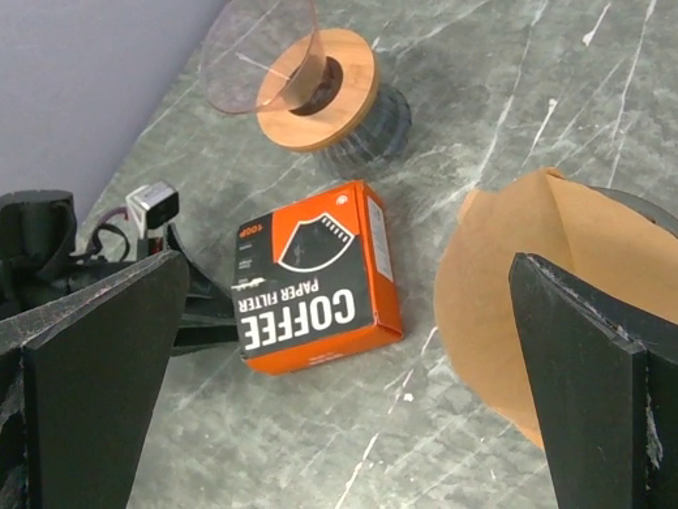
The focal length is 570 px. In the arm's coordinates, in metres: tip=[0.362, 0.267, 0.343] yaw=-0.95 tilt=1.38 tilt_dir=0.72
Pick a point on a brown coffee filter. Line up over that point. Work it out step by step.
Brown coffee filter: at (524, 229)
Where the gripper would land: (474, 346)
Error right in the image ≈ 0.023 m
Error up in the image ≈ 0.056 m
Image right, in the arm's axes = (cos(yaw), sin(yaw)) = (cos(-0.95), sin(-0.95)) = (0.582, -0.813)
Image up, in the arm's axes = (-sin(yaw), cos(yaw)) = (0.813, 0.582)
Move = error right * image right + error up * image up = 0.023 * (0.582, -0.813) + 0.056 * (0.813, 0.582) = (0.059, 0.014) m
New position = tip + move = (0.362, 0.267) + (0.059, 0.014) = (0.421, 0.281) m
Length of the move = sqrt(0.059^2 + 0.014^2) = 0.061 m
Lined up before the move (within 0.02 m)? 0.061 >= 0.02, so no
